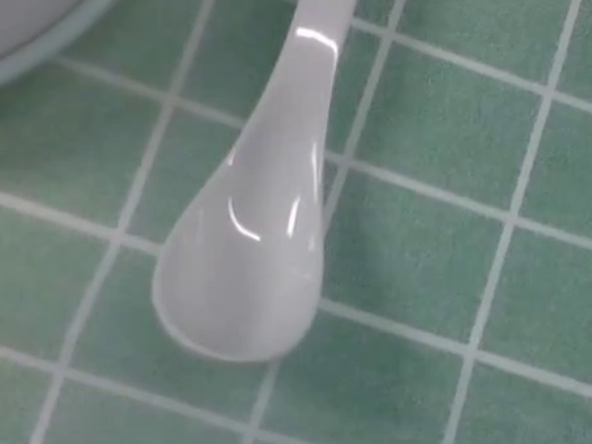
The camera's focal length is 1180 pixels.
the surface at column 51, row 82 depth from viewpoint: 33.3 cm
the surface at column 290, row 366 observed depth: 31.3 cm
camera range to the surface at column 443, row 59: 34.1 cm
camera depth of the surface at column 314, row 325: 31.7 cm
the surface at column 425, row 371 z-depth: 31.6 cm
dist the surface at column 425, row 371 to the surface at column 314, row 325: 3.2 cm
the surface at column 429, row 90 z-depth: 33.8 cm
